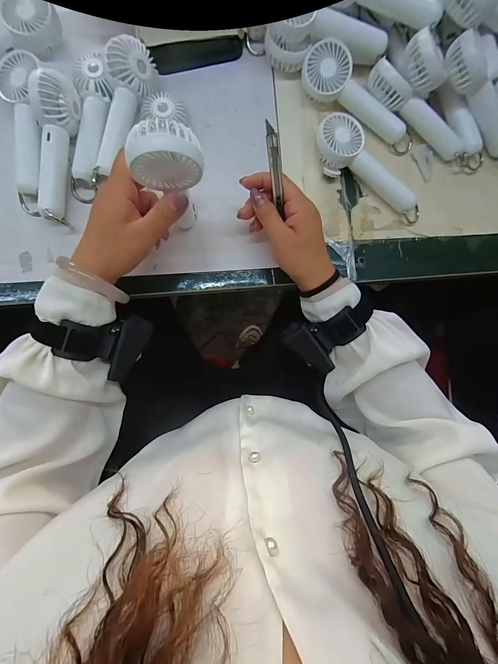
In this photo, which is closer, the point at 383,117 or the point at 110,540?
the point at 110,540

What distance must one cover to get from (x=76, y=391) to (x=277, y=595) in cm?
23.1

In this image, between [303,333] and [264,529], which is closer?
[264,529]

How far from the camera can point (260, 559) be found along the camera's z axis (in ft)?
0.56

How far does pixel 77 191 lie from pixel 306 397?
37.0 centimetres

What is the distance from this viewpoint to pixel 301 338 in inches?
13.12

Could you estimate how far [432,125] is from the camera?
0.37 metres

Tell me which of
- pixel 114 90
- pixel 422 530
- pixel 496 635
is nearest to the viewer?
pixel 496 635

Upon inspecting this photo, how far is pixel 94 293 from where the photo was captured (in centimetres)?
26.4

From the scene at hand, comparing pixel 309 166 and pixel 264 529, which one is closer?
pixel 264 529

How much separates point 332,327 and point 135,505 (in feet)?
0.80

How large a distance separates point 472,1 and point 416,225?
21.3 centimetres

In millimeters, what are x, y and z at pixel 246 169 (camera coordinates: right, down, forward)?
(-3, -207, 368)

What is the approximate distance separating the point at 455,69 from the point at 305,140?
183 mm

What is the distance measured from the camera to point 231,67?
14.60 inches

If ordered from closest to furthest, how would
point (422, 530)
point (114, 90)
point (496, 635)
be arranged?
point (496, 635), point (422, 530), point (114, 90)

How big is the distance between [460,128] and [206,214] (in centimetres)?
34.3

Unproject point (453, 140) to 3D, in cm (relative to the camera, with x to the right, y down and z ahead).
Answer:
(26.0, -24.3, 36.8)

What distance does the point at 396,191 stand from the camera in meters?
0.35

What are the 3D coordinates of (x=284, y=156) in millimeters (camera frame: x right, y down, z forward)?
(45, -222, 367)

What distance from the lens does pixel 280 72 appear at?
1.228 ft

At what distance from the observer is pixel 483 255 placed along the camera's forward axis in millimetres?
384

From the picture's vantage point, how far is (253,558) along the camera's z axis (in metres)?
0.17
